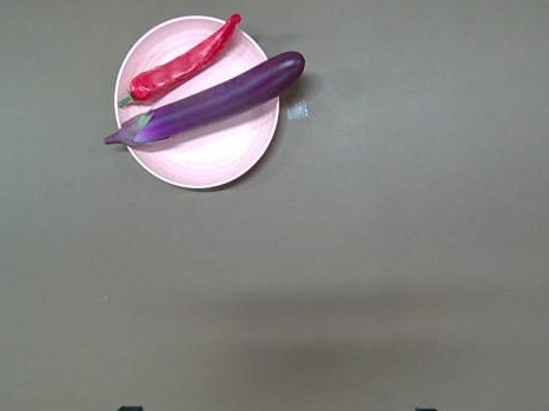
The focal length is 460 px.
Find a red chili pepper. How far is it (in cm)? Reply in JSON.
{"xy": [153, 84], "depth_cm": 52.7}
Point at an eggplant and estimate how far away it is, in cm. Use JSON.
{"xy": [260, 84], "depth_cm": 50.2}
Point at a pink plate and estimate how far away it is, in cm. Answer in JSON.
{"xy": [207, 157], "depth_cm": 55.8}
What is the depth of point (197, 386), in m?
0.605
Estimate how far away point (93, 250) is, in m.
0.592
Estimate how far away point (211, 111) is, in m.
0.512
